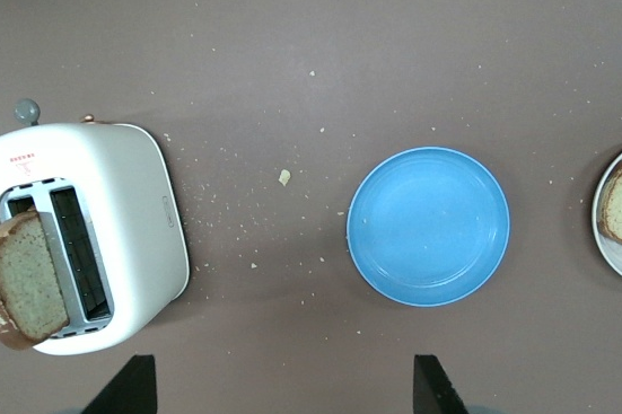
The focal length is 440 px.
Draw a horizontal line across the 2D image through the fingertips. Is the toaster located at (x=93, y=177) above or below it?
above

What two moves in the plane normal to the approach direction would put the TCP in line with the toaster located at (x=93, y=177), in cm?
left: 19.2 cm and up: 6.1 cm

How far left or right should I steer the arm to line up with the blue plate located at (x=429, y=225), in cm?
right: 15.5 cm

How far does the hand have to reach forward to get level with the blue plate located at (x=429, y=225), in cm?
approximately 38.7 cm

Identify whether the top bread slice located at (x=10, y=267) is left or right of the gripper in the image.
left

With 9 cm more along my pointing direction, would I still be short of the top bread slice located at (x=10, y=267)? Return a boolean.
true

